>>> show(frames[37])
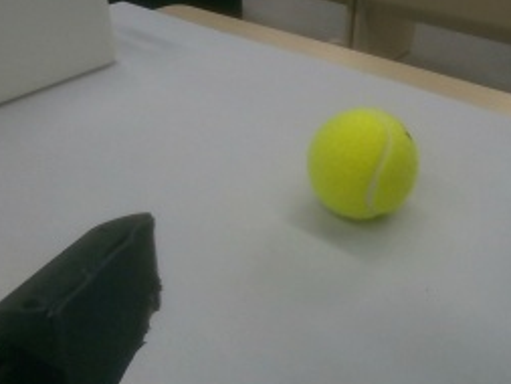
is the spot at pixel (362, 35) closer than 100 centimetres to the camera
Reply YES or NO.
NO
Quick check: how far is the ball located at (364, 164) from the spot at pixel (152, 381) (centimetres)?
15.0 centimetres
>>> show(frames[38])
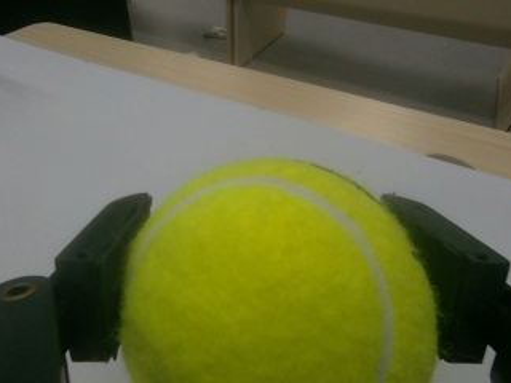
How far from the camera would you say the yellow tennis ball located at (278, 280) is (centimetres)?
5.5 centimetres
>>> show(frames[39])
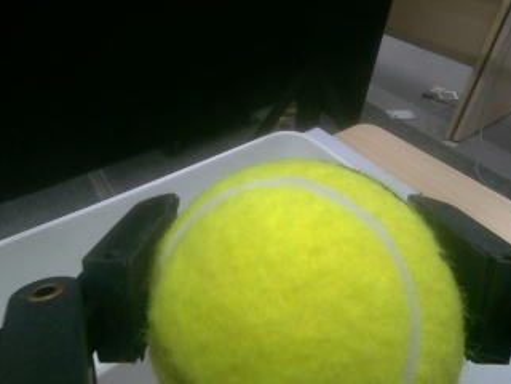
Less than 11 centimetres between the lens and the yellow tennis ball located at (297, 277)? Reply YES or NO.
YES
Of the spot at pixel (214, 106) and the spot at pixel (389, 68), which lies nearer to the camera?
the spot at pixel (214, 106)
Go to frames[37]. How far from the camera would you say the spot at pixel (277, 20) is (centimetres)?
264.0 centimetres
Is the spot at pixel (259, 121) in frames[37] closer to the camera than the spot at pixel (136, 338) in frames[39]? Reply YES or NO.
NO
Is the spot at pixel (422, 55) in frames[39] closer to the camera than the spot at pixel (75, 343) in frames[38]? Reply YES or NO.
NO
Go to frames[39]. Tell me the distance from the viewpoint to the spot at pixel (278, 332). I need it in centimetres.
5.2 centimetres
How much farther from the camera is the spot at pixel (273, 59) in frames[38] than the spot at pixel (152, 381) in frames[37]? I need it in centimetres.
166.8 centimetres
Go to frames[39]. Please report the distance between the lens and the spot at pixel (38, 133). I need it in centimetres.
99.7 centimetres
